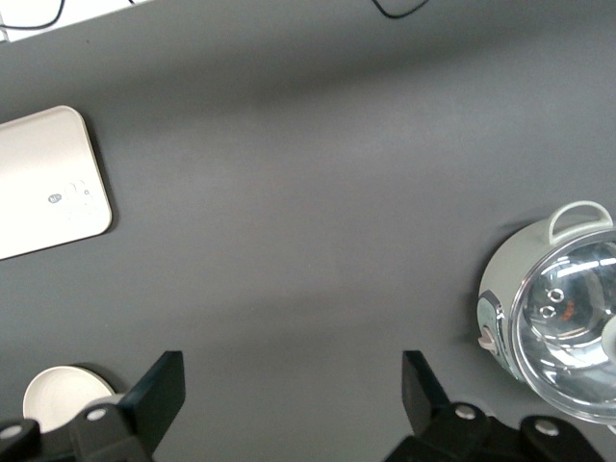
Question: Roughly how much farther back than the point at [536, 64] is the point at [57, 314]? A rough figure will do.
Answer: 17cm

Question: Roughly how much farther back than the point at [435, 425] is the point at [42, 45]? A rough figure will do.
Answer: 52cm

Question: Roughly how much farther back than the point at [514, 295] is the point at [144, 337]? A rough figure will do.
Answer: 22cm

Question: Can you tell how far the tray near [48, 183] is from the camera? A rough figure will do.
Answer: 65cm

